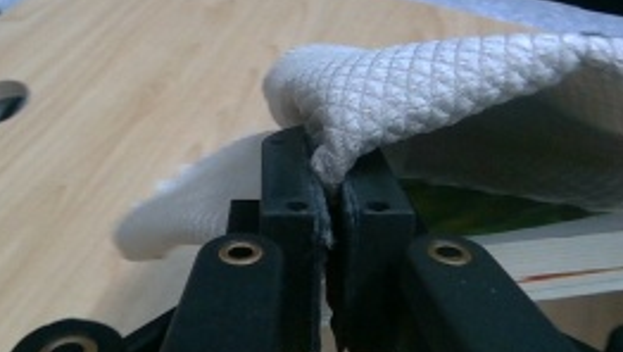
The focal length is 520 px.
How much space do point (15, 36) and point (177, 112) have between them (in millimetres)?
181

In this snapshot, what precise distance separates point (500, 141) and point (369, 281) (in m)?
0.080

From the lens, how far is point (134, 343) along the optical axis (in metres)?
0.064

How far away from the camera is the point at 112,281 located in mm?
283

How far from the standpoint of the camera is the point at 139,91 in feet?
1.238

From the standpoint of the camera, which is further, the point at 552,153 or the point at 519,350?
the point at 552,153

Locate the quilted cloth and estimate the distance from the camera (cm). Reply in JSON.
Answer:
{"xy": [521, 112], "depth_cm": 13.1}

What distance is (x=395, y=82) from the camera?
3.80 inches

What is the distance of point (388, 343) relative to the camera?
0.276 feet

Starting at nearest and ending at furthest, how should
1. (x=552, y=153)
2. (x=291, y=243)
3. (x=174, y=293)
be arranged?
(x=291, y=243) < (x=552, y=153) < (x=174, y=293)

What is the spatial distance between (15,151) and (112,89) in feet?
0.270

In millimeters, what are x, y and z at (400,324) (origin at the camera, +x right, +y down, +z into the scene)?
(13, 22, 80)

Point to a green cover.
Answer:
(476,210)

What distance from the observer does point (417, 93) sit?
3.73 inches

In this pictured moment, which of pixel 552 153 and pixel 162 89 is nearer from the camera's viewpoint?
pixel 552 153

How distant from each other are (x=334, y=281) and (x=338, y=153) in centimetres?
2.3

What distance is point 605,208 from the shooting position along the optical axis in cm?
15.2

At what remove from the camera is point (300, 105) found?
0.118 meters

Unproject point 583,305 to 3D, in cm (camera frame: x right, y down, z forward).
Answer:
(14.1, 6.7, 28.4)
